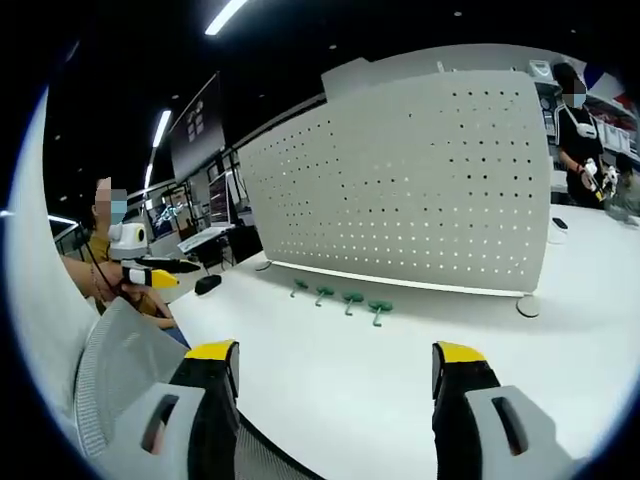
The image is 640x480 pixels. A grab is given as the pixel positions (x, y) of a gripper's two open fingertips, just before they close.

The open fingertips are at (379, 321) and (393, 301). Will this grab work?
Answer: Yes

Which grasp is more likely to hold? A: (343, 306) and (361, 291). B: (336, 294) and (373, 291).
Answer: A

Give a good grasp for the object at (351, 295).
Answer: [[334, 299], [372, 297]]

